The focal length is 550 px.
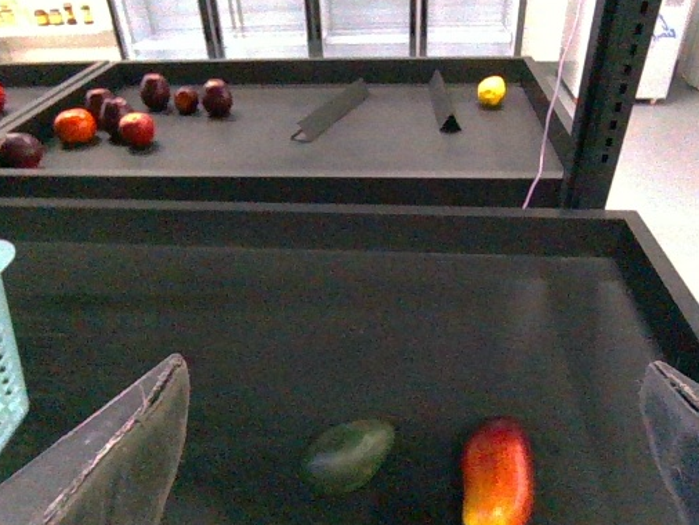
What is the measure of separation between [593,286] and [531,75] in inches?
30.84

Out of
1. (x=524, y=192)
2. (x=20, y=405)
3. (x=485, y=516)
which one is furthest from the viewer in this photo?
(x=524, y=192)

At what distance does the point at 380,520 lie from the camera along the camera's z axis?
0.484m

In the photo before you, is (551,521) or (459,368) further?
(459,368)

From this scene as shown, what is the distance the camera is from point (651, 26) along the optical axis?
652 millimetres

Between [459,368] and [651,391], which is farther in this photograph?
[459,368]

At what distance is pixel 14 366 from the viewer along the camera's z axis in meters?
0.550

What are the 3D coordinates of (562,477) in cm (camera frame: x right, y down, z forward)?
(19.9, 20.1, 50.7)

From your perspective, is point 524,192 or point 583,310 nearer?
point 583,310

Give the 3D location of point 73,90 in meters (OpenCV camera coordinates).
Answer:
(-0.701, -0.438, 1.408)

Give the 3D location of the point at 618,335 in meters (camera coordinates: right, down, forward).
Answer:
(0.340, 0.092, 0.683)

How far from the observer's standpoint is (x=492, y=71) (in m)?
1.461

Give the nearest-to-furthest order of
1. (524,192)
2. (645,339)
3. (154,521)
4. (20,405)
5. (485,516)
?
(154,521) < (485,516) < (20,405) < (645,339) < (524,192)

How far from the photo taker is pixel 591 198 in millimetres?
823

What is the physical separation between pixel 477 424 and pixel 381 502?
13.2 cm

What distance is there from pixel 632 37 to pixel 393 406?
0.534 meters

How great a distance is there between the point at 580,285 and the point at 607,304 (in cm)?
5.0

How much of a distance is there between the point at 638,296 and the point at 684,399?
0.715 metres

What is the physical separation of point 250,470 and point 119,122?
1005mm

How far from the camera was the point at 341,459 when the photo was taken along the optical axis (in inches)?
19.65

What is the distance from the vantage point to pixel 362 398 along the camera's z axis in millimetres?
604

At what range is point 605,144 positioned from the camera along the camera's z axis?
758 mm

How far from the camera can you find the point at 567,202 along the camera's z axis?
0.846 meters
